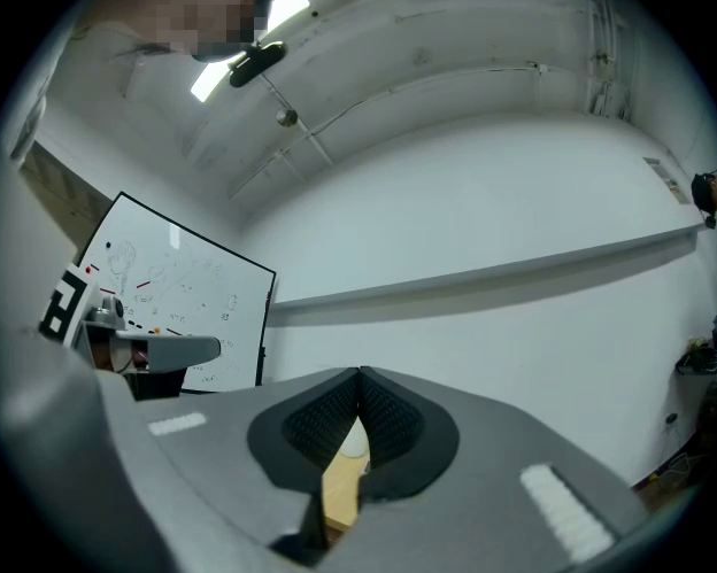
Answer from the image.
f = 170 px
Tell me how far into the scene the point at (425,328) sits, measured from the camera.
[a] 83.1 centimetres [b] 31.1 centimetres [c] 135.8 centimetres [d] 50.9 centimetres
[a] 83.1 centimetres
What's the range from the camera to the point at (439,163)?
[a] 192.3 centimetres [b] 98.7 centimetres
[b] 98.7 centimetres
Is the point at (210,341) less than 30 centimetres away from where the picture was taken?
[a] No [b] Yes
[b] Yes
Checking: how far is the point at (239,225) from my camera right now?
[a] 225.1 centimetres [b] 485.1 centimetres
[a] 225.1 centimetres
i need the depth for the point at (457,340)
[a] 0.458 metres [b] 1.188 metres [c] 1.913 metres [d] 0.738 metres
[d] 0.738 metres
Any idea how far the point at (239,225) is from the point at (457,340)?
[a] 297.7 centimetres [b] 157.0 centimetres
[a] 297.7 centimetres
